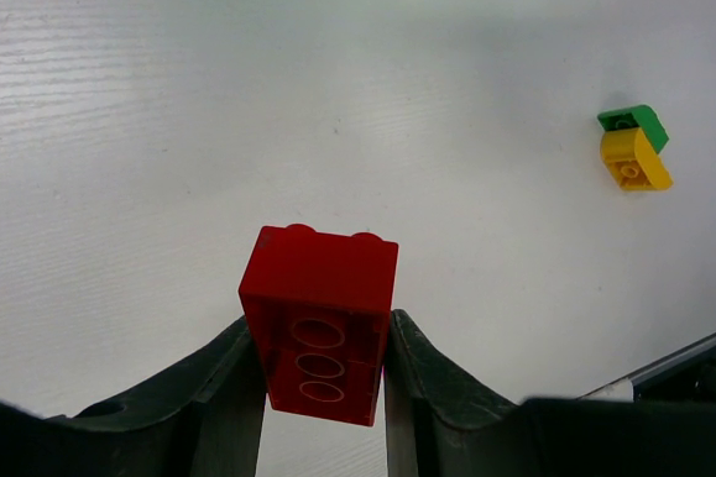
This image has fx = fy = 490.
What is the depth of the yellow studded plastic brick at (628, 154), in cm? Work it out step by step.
Real size ~ 5.8 cm
Edge pixels: (613, 131), (650, 189)
Size in the image = sqrt((650 - 613)**2 + (189 - 131)**2) = 69 px
Depth = focal length * real size / size in the image = 490 * 5.8 / 69 = 41.2 cm
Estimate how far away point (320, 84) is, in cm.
30.4
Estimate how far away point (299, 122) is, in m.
0.302
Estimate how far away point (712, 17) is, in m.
0.440
